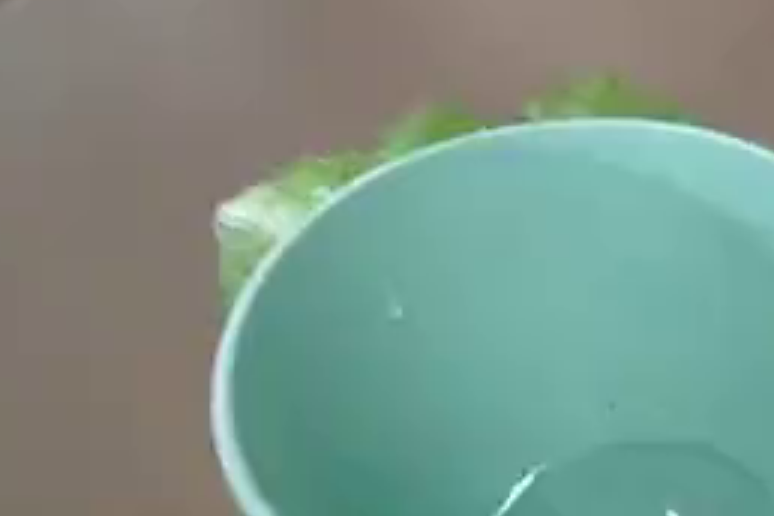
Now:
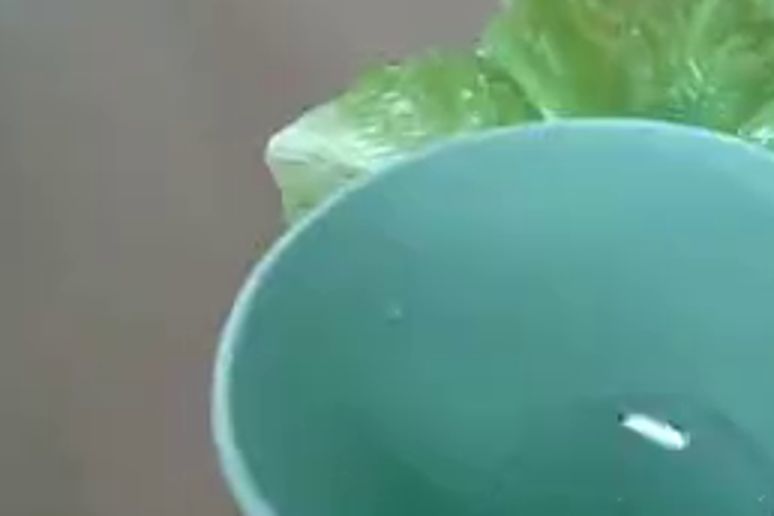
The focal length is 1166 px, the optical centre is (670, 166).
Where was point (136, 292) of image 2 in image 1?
[105, 328]
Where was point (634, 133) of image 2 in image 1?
moved
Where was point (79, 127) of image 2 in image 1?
[94, 189]
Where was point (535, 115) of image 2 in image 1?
hidden
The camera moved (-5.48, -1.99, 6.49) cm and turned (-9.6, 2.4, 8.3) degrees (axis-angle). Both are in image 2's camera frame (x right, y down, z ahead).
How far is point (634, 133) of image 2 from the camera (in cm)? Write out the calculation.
Same point in image 1: it moved, so can't triangulate
Depth by eye ≈ 12.8 cm
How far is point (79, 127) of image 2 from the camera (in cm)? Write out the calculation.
Same point in image 1: (94, 189)
Lens distortion: small
Without the rotation = (94, 189) rotated by (9.6, -2.4, -8.3) degrees = (24, 81)
Parallax in x = 24 - 79 = -55 px
Pixels from centre = 24 - 670 = -646 px
Depth = (focal length · move right - pixels from centre · move ahead) / parallax = (1166 · (-5.48) - (-646) · 6.49) / (-55) = (-6389.68 - (-4192.54)) / (-55) = -2197.14 / (-55) = 39.9 cm
